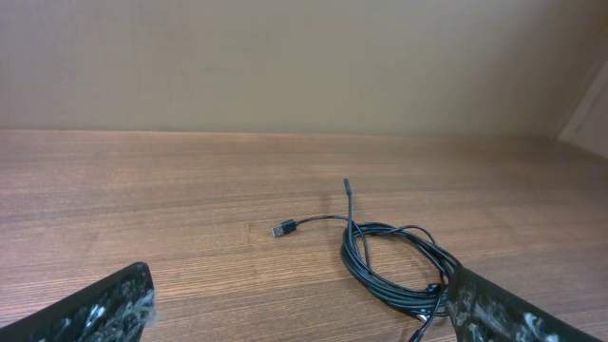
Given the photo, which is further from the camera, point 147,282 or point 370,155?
point 370,155

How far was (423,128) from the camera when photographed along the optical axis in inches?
29.68

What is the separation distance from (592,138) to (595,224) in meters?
0.477

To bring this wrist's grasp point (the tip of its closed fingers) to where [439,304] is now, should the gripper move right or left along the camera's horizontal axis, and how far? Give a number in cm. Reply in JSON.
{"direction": "right", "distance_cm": 13.5}

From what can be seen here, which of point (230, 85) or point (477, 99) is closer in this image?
point (230, 85)

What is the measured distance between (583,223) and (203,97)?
26.97 inches

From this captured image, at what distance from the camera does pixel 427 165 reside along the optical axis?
1.976ft

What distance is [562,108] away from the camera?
0.844 metres

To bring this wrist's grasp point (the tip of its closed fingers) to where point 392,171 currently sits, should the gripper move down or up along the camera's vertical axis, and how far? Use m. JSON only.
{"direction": "up", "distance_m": 0.034}

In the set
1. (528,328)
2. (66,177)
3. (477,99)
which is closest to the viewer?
(528,328)

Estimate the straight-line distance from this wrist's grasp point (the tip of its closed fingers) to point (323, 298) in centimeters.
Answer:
22.7

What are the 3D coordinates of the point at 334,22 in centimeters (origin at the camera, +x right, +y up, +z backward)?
(5.6, 27.8, -57.1)

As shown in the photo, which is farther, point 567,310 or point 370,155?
point 370,155

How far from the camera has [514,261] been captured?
0.389 m

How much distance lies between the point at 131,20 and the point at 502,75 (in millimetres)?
792

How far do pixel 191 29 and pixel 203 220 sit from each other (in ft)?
1.100

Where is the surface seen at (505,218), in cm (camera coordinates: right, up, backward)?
(31.3, -7.2, -47.6)

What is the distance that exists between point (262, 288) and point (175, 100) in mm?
411

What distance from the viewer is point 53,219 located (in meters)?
0.342

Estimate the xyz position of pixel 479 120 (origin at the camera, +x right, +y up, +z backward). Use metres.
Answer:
(0.449, 0.133, -0.788)

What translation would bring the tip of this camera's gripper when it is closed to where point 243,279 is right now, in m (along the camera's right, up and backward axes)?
(-0.060, -0.074, -0.213)

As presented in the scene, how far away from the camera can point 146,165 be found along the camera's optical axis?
0.465 metres

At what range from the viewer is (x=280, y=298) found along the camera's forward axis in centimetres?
29.5

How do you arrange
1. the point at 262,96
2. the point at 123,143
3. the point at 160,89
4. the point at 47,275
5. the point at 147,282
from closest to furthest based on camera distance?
1. the point at 147,282
2. the point at 47,275
3. the point at 123,143
4. the point at 160,89
5. the point at 262,96

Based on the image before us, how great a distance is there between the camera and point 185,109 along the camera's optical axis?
22.85 inches

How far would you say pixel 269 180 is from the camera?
475mm

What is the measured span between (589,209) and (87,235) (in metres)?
0.766
